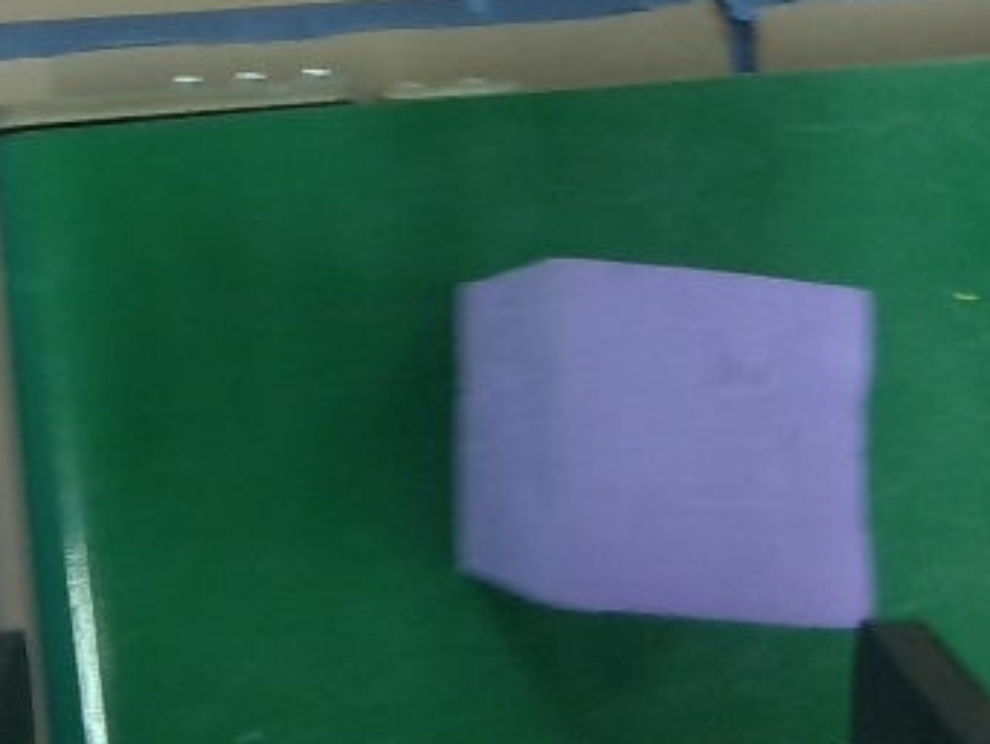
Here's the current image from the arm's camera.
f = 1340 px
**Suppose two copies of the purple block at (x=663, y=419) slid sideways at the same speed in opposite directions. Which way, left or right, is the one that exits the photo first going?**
Right

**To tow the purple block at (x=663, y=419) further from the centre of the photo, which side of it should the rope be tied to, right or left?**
Right

